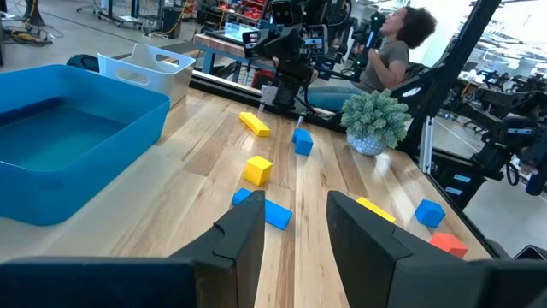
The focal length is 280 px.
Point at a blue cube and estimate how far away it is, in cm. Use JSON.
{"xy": [302, 141], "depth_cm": 54.1}
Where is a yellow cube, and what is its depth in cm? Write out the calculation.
Position in the image: (259, 166)
Edges: (254, 183), (261, 158)
Span in pixels = √((261 − 254)² + (183 − 158)²) = 26 px
Real span ≈ 4.0 cm
Distance from the camera = focal length × real span ÷ span in pixels = 280 × 4.0 ÷ 26 = 43.1 cm
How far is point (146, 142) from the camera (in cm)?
39.7
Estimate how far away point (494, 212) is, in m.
2.516
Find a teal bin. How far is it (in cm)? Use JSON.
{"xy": [82, 120], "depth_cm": 42.7}
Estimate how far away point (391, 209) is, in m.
0.464
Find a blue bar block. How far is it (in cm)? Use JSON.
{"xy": [278, 214], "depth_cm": 34.5}
